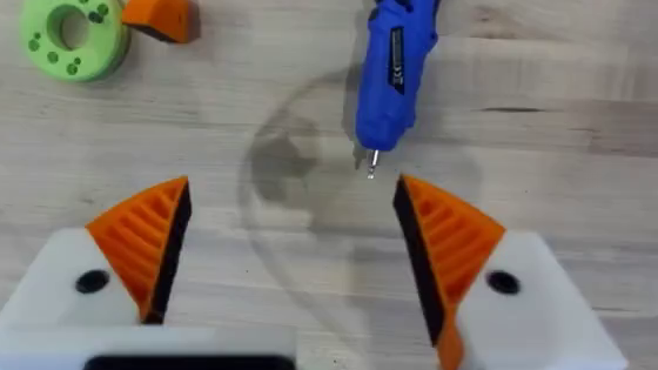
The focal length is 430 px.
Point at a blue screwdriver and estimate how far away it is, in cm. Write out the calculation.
Position in the image: (403, 38)
Edges: (364, 63), (422, 72)
Apparent size = √((422 − 364)² + (72 − 63)²) = 59 px
Actual size ≈ 4.5 cm
Distance from the camera = focal length × actual size / apparent size = 430 × 4.5 / 59 = 32.8 cm
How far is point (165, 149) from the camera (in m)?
0.393
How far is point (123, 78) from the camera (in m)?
0.386
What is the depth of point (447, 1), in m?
0.360
